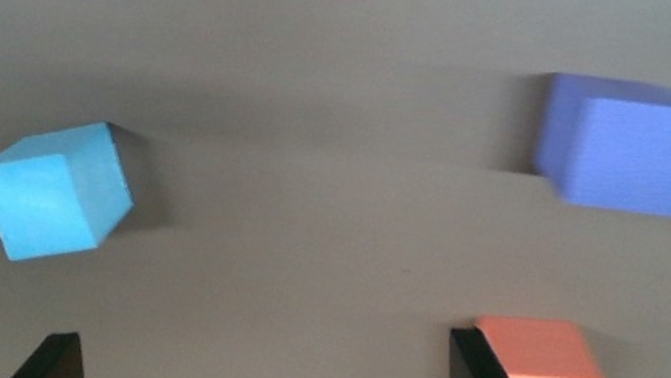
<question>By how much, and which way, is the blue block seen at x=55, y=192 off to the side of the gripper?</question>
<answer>Left by 130 mm</answer>
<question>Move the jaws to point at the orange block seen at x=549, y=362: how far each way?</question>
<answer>Right by 164 mm; down by 121 mm</answer>
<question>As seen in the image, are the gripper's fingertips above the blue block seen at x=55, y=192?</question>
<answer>No</answer>
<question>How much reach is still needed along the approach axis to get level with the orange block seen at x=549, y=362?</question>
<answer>210 mm</answer>
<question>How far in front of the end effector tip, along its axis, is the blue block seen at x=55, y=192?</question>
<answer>190 mm</answer>
